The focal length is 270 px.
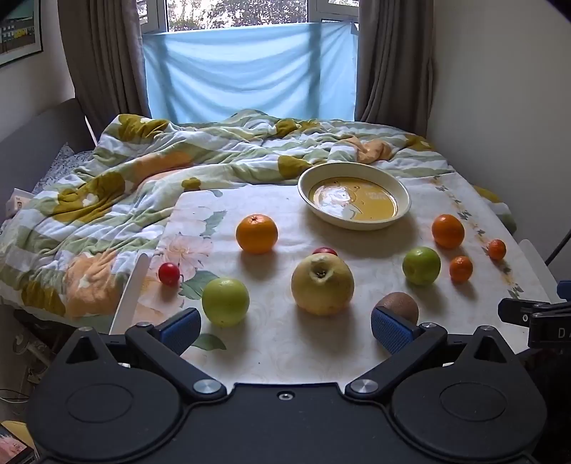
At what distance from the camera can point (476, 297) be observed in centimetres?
30.7

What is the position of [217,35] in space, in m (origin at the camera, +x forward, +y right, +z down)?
(1.134, -0.395, -1.237)

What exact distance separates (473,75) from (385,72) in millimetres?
532

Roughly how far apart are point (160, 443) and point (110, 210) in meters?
0.992

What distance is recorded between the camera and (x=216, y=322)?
0.274m

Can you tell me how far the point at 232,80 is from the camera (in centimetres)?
134.5

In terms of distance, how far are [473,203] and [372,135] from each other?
0.851 m

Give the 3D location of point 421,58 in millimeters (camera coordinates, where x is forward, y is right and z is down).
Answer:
(1073, 768, -1084)

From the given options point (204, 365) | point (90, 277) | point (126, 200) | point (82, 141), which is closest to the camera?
point (204, 365)

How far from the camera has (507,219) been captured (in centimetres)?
59.5

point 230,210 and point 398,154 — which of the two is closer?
point 230,210

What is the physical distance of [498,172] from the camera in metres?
0.815

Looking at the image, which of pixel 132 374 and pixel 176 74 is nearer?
pixel 132 374

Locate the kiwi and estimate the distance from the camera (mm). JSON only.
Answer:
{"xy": [402, 304], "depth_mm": 267}

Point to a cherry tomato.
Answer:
(325, 250)

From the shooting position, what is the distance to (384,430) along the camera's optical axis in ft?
0.148

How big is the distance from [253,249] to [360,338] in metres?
0.180

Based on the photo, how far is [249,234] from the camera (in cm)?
35.1

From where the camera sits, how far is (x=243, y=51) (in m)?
1.228
